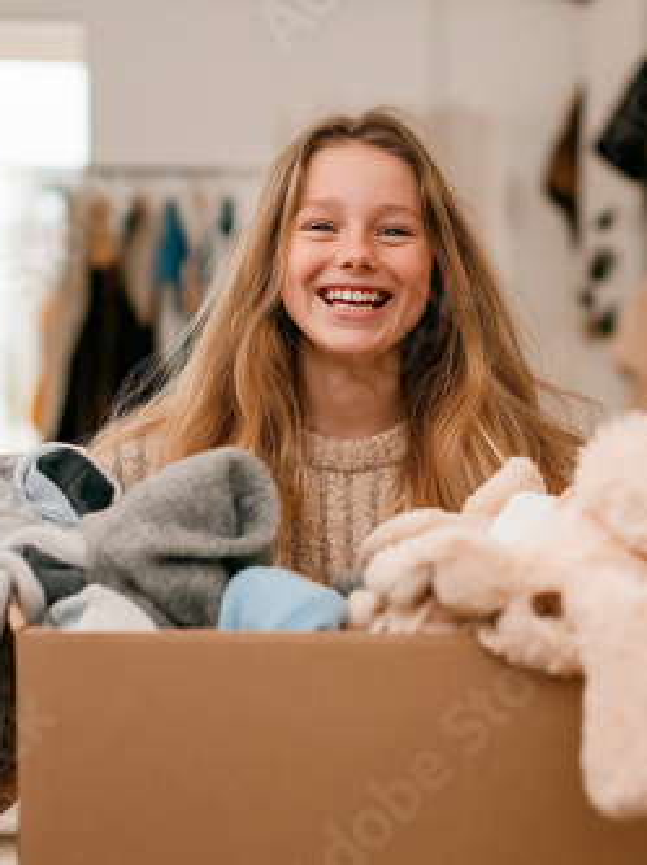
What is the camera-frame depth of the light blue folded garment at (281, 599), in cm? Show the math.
Edge pixels: (222, 599), (346, 603)
Real span across the line of sight ≈ 8.0 cm
Apparent span = √((346 - 222)² + (603 - 599)²) = 124 px
Focal length ≈ 1130 px
Depth = focal length · real span / apparent span = 1130 · 8.0 / 124 = 72.9 cm
